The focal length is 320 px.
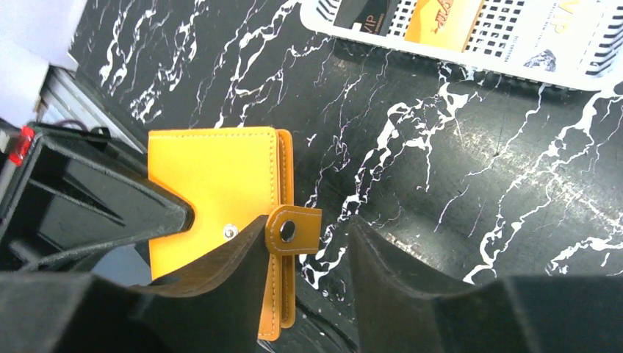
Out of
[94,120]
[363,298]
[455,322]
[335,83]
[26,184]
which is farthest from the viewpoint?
[94,120]

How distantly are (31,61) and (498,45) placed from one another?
2.328ft

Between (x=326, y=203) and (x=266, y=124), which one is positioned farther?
(x=266, y=124)

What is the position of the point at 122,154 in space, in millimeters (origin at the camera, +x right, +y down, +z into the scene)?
(-112, -15, 186)

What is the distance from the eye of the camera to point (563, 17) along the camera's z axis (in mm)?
253

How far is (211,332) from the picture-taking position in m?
0.062

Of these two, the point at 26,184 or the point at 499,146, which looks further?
the point at 499,146

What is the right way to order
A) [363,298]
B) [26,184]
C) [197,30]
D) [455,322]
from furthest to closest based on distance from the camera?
[197,30] > [26,184] > [363,298] > [455,322]

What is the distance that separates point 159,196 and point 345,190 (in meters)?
0.214

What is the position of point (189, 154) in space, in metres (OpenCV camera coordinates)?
(-0.062, -0.013, 0.161)

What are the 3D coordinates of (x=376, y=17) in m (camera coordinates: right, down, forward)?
(0.065, -0.165, 0.321)

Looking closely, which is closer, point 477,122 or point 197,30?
point 477,122

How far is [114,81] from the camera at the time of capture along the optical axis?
511 mm

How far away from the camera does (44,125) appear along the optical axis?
167 millimetres

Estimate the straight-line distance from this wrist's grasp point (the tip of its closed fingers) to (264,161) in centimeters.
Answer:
3.5

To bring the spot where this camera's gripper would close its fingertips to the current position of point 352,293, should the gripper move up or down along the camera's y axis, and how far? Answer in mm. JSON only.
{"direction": "down", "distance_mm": 101}

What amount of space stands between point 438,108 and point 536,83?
3.16 inches

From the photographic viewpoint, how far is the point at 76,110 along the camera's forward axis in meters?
0.556

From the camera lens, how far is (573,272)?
25.8 cm

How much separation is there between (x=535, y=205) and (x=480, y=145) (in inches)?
2.67

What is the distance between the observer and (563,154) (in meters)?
0.262

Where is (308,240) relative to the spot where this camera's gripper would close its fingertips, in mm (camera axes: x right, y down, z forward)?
(0, 11, 7)

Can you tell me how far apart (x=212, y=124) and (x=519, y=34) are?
0.347 m

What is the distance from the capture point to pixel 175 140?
162mm

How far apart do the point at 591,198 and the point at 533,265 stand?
69mm

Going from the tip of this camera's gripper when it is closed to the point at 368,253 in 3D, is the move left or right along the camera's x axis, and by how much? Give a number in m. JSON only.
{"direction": "right", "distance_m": 0.019}

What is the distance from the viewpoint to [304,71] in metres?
0.365
